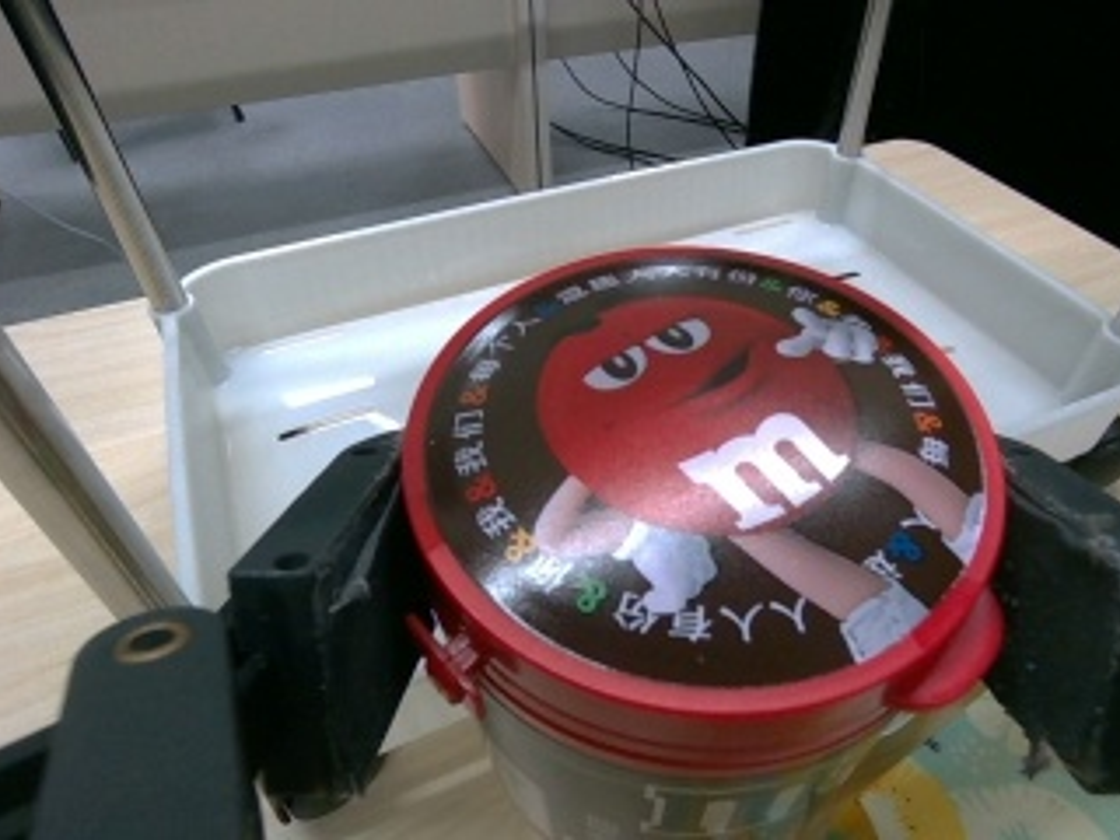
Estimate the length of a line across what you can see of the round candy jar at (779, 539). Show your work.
True size: about 5.8 cm
Endpoints: (422, 546), (1000, 535)
Size in pixels = sqrt((1000 - 422)^2 + (546 - 535)^2) = 578 px
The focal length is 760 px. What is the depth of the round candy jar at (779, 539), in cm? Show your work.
Depth = focal length * true size / size in pixels = 760 * 5.8 / 578 = 7.6 cm
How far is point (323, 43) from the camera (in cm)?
150.7
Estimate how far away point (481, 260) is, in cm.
34.0
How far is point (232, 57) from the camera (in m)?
1.44
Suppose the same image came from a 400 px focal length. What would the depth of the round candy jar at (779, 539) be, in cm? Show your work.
Depth = focal length * true size / size in pixels = 400 * 5.8 / 578 = 4.0 cm
